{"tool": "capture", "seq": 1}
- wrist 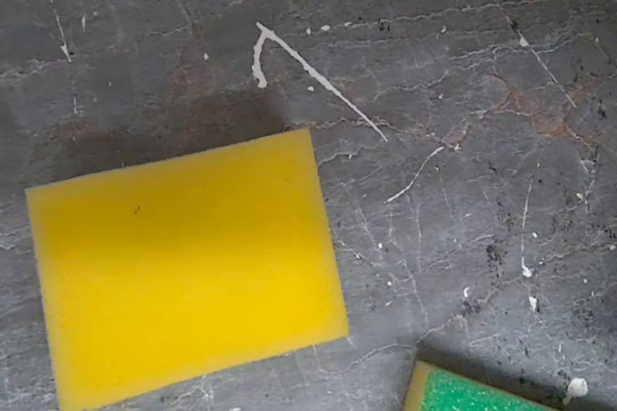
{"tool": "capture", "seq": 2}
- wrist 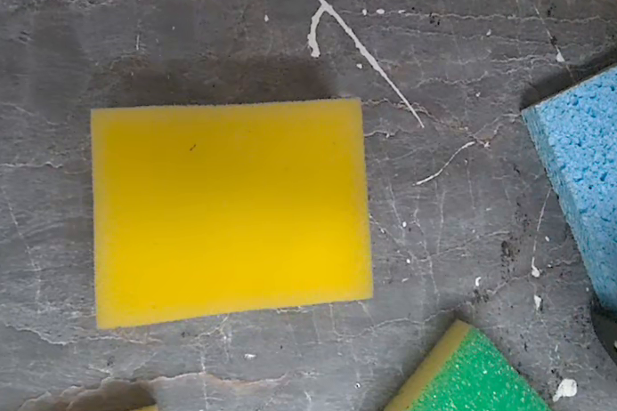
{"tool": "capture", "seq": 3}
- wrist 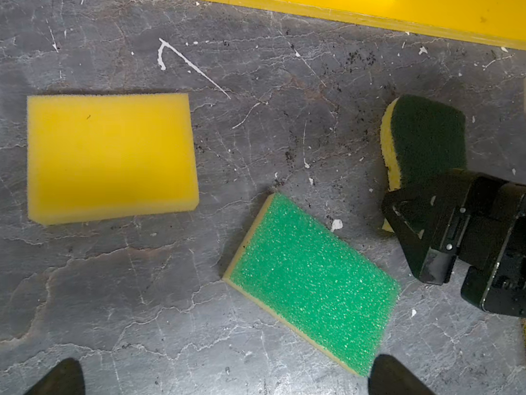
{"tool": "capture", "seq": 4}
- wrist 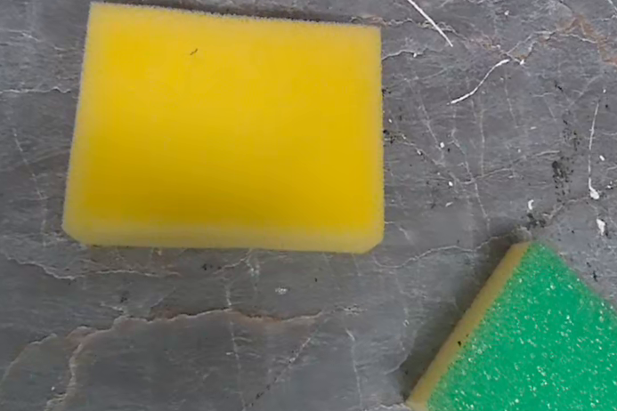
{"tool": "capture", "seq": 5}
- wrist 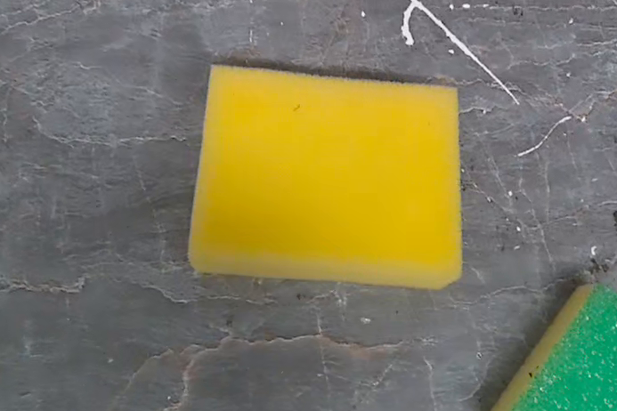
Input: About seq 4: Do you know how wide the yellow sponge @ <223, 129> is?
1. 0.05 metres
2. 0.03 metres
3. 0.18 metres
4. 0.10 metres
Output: 4
